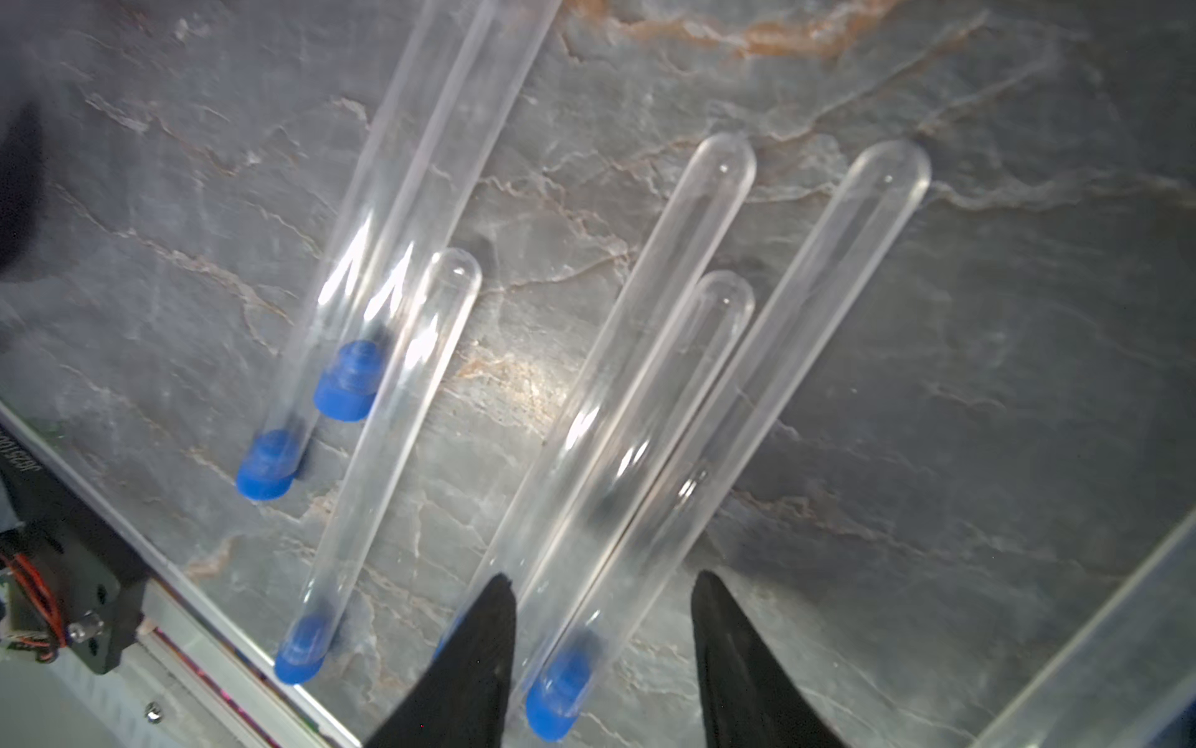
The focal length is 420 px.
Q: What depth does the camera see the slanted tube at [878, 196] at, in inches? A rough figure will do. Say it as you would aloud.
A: three inches
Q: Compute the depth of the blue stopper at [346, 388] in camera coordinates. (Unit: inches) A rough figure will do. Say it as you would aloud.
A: five inches
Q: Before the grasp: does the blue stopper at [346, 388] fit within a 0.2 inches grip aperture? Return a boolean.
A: false
